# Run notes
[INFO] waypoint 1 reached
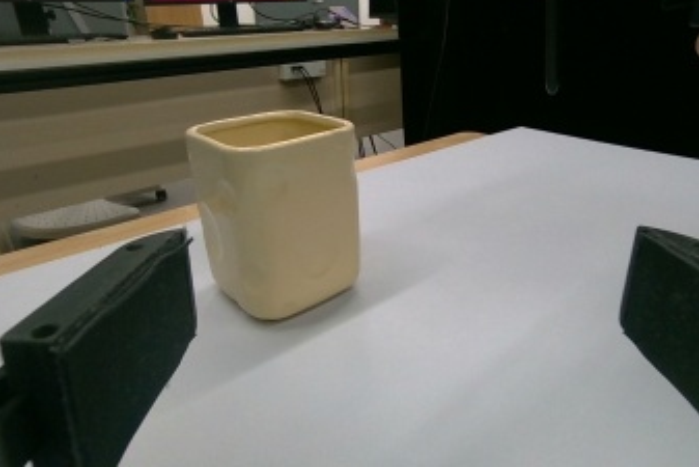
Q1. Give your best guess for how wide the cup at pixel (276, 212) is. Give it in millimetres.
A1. 95

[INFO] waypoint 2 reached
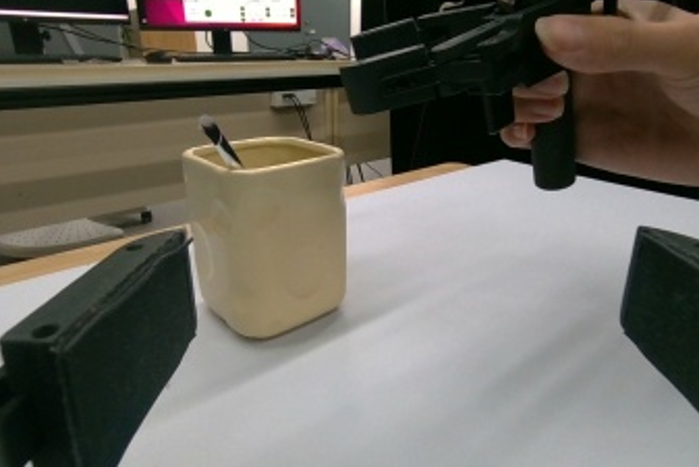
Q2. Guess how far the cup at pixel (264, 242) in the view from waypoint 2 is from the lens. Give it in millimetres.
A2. 248

